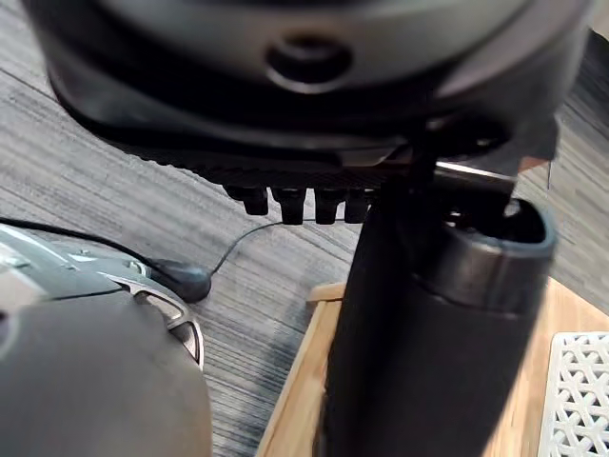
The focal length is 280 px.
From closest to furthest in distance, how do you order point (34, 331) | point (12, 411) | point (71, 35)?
point (71, 35)
point (12, 411)
point (34, 331)

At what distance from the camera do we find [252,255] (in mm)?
597

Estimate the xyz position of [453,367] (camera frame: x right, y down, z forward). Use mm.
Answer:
(22, 20, 46)

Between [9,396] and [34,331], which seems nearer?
[9,396]

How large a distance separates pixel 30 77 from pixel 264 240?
1.666 feet

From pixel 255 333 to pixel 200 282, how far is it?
158 mm

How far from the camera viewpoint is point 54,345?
0.354 feet

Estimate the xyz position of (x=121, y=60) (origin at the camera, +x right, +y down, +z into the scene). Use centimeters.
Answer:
(-3.0, -2.8, 4.4)

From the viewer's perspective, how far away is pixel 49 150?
0.49 m

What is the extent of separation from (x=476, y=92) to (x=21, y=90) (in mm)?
744

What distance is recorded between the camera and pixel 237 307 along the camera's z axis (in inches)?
22.48

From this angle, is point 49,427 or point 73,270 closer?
point 49,427

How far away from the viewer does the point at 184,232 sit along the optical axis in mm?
553

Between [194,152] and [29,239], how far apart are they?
195 millimetres

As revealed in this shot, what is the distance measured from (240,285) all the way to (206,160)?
0.54 meters

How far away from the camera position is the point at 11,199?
18.19 inches

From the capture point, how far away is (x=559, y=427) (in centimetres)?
18.2

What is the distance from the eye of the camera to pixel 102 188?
20.16 inches

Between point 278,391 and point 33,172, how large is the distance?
1.950 feet

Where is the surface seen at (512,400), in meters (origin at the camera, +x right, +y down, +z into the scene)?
(0.125, 0.100, 0.181)

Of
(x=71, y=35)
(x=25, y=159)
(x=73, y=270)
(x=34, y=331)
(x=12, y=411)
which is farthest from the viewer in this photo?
(x=25, y=159)

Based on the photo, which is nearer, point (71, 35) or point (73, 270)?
point (71, 35)

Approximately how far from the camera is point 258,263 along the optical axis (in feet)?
1.97
